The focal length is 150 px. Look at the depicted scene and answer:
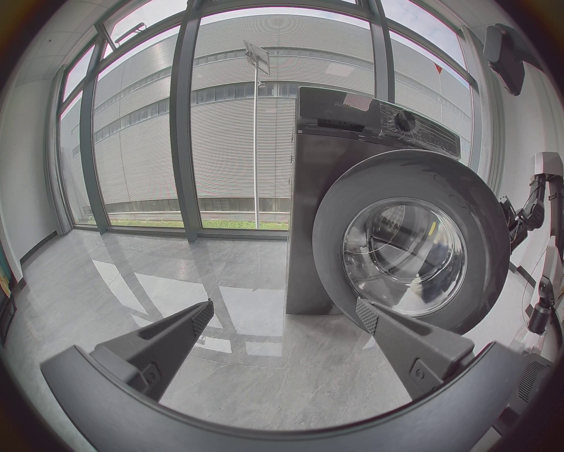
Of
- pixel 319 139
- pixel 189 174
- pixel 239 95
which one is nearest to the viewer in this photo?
pixel 319 139

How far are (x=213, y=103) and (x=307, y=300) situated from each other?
1.39 m

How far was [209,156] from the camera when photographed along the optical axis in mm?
1063

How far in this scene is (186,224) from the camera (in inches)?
44.65

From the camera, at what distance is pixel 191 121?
3.066 ft

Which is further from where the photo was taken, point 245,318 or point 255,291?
point 255,291

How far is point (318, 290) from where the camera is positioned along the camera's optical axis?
560mm

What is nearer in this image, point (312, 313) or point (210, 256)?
point (312, 313)

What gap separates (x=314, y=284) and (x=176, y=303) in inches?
27.95

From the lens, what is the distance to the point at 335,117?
304 mm

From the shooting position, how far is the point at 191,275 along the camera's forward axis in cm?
84.9

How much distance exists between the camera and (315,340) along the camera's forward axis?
1.781ft

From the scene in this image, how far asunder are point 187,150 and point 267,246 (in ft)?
3.23

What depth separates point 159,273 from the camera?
82.9 cm

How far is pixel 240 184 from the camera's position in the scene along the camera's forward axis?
1164mm

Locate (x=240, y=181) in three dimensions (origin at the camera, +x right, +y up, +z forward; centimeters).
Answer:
(-32.1, 34.4, 115.4)

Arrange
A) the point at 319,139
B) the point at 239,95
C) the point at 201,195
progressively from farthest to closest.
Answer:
the point at 201,195, the point at 239,95, the point at 319,139

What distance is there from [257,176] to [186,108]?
77.6 cm

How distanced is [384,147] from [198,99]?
1290 millimetres

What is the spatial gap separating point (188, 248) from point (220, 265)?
1.287 feet

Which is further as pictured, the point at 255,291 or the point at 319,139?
the point at 255,291

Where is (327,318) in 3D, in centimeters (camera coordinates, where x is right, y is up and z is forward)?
(21.4, -43.7, 63.5)

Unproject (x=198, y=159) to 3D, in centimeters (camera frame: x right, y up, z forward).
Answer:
(-66.6, 52.3, 107.1)
